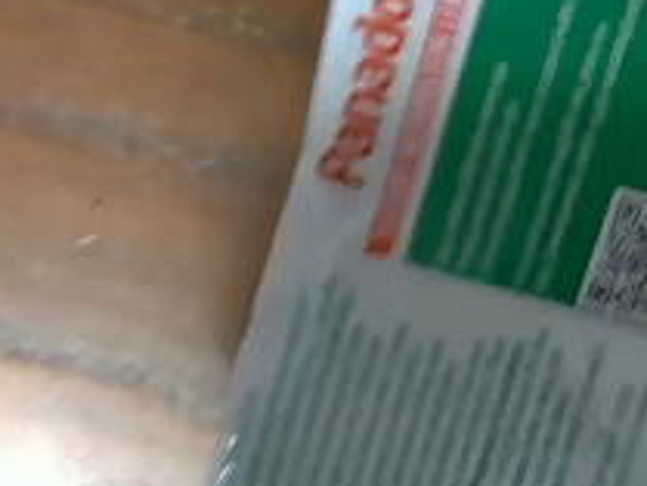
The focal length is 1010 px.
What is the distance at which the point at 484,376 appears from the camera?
106mm

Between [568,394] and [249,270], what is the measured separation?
4.8cm

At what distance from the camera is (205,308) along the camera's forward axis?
0.136m

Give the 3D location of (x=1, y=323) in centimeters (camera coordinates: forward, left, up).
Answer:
(13.9, 4.3, -1.1)

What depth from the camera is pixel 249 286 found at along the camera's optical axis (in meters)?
0.135

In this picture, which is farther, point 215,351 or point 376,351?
point 215,351

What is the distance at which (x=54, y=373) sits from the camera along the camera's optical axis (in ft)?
0.455

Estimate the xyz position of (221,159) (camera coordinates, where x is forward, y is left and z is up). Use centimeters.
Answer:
(13.4, 1.3, 1.1)

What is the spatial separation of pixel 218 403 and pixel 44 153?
0.041 m

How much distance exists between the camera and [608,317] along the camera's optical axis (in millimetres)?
104

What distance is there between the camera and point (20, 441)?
14.0 centimetres

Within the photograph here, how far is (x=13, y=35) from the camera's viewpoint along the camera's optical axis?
13.5 cm

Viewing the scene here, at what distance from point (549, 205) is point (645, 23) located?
2.1cm

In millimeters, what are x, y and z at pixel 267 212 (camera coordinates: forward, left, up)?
(134, 7, 4)

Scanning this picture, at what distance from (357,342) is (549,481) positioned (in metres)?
0.026

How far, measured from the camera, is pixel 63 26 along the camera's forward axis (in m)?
0.135

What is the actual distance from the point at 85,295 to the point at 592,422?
6.9cm

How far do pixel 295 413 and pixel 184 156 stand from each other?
0.043 meters

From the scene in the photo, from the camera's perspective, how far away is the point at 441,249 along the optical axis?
104mm
